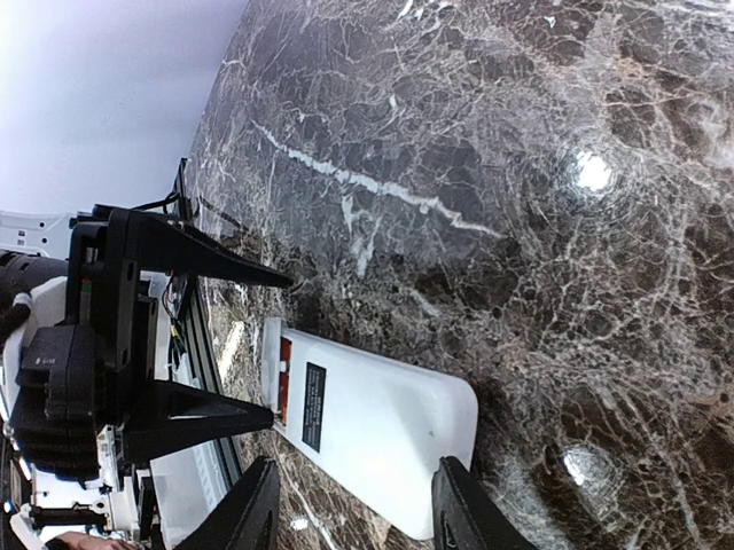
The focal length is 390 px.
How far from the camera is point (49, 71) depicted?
1.353 feet

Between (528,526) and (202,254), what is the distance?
0.519 feet

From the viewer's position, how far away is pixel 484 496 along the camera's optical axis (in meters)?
0.070

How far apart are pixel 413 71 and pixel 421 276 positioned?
0.093 meters

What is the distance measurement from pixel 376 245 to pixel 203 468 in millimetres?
312

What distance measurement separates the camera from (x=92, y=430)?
0.078 meters

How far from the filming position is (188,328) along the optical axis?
42.7cm

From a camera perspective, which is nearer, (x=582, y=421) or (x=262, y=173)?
(x=582, y=421)

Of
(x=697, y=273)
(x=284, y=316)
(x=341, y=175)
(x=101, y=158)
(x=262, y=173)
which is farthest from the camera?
(x=101, y=158)

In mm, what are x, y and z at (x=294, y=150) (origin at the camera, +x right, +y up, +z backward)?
(-40, 81, -245)

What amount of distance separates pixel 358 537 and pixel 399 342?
9.7cm

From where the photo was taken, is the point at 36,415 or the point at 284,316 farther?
the point at 284,316

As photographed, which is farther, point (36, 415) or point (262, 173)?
point (262, 173)

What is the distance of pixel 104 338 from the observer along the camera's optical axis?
14.1 cm

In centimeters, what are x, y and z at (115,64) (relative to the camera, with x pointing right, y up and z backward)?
(-36.3, 31.8, -45.7)

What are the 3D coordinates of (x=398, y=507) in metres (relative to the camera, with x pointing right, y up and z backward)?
(0.014, -0.075, -0.113)

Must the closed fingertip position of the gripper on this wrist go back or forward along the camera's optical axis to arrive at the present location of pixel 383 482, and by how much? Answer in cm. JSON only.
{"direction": "forward", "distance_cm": 2.5}

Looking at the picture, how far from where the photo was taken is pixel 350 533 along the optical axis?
0.521ft

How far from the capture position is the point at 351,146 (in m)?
0.191

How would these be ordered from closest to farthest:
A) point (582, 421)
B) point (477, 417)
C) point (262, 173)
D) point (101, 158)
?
1. point (582, 421)
2. point (477, 417)
3. point (262, 173)
4. point (101, 158)

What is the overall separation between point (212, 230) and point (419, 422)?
33.1 cm

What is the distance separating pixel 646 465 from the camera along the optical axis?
0.234 ft

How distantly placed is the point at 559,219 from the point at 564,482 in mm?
75

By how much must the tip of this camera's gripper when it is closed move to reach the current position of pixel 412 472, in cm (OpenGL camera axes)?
(1.7, -0.8, -1.6)

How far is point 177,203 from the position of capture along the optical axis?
0.538 meters

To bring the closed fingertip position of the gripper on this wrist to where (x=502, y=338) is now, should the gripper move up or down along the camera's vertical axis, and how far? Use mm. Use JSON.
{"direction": "up", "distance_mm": 33}

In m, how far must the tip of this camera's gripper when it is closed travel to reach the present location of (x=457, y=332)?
0.058
